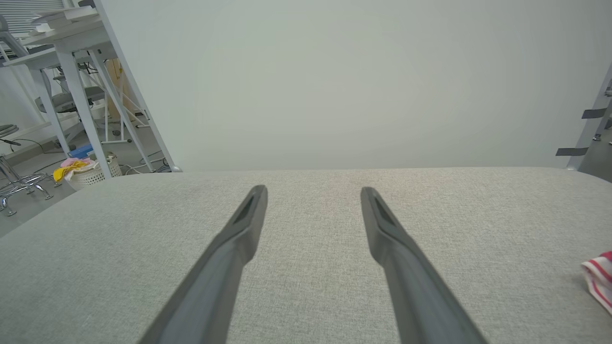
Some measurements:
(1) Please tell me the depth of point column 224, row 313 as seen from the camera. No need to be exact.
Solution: 6 centimetres
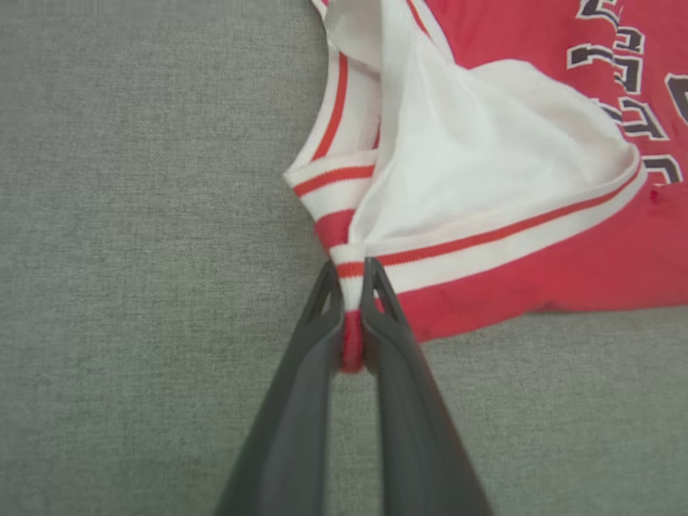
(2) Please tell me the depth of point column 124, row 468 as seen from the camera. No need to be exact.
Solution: 12 centimetres
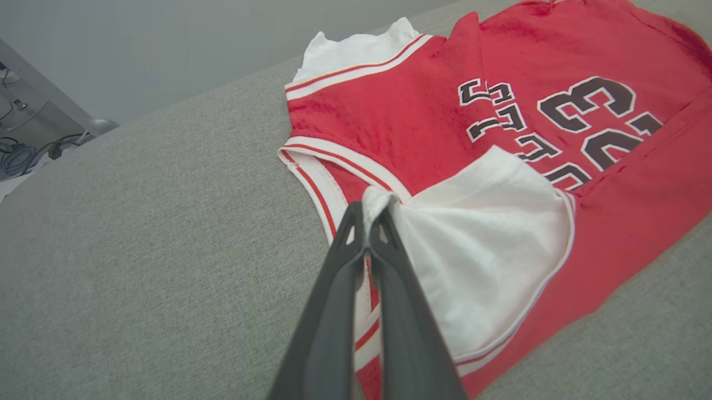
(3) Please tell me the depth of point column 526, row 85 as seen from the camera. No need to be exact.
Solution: 24 centimetres
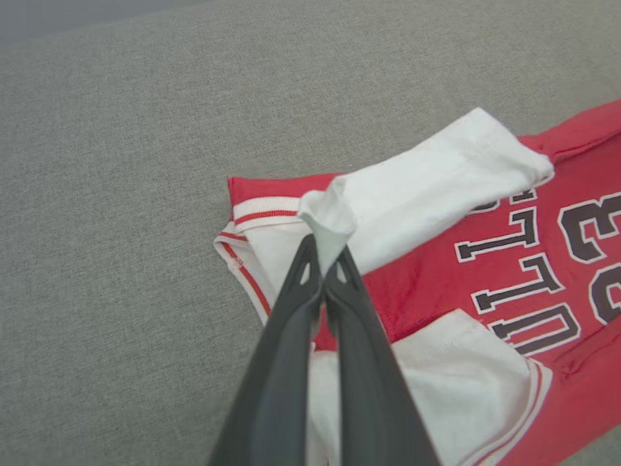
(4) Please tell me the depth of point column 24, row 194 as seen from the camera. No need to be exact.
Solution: 20 centimetres
